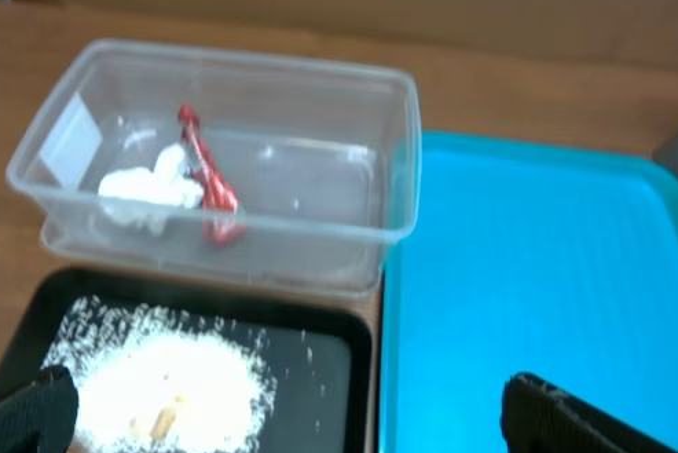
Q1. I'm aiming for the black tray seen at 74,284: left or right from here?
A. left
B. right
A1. A

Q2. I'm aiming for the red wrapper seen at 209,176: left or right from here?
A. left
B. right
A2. A

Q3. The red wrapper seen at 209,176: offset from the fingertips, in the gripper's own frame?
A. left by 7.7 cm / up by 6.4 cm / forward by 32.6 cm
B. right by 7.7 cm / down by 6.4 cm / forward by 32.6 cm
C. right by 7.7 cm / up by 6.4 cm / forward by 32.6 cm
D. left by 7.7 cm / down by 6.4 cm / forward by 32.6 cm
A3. D

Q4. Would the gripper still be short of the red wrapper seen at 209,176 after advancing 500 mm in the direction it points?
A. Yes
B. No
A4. B

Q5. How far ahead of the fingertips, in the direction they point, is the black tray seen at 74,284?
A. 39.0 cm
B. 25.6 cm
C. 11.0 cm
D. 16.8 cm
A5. B

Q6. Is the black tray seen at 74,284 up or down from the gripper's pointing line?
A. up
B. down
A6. B

